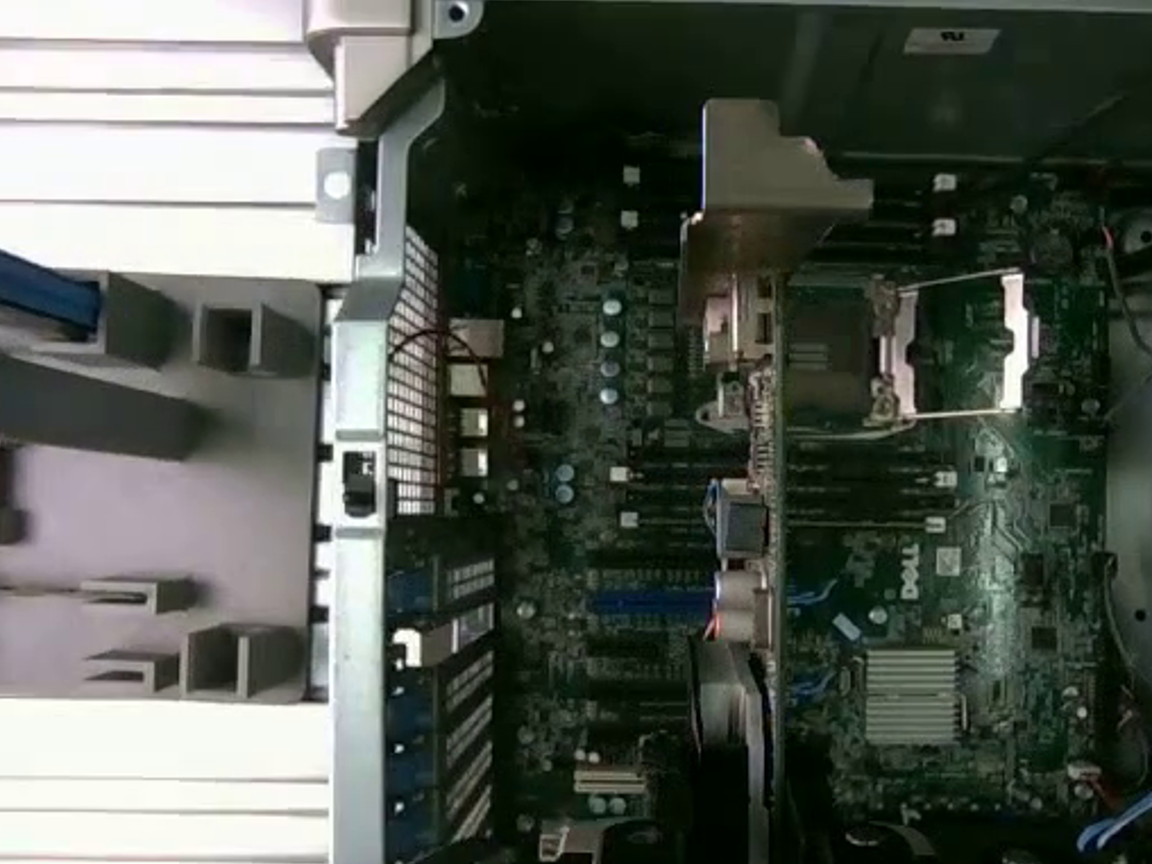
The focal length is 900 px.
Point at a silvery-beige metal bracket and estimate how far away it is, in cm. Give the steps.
Location: (366, 1)
Edges: (307, 43), (432, 43)
Apparent size = 432 - 307 = 125 px
True size ≈ 4.0 cm
Distance from the camera = focal length * true size / apparent size = 900 * 4.0 / 125 = 28.8 cm
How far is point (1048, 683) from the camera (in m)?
0.419
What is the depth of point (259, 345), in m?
0.394
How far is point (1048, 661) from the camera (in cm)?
41.9
